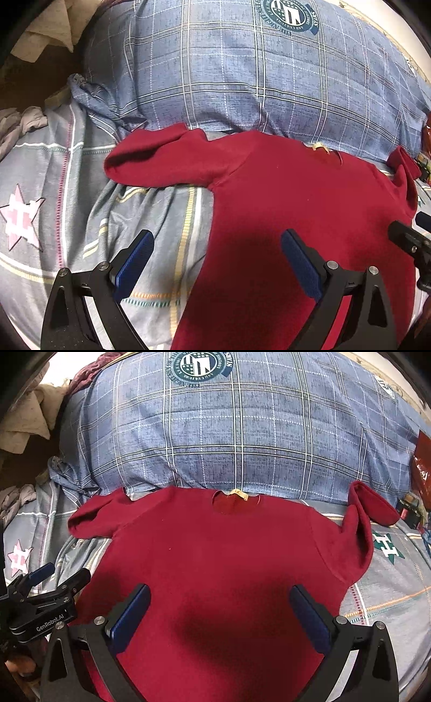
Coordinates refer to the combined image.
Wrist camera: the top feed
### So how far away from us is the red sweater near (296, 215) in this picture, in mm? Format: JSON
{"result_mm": 194}

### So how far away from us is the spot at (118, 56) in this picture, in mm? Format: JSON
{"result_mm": 241}

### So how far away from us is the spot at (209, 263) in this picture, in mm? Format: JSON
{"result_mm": 156}

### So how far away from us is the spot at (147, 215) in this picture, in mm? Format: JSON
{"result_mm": 207}

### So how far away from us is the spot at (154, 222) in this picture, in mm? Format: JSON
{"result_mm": 198}

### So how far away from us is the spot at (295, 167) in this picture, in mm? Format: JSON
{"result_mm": 262}

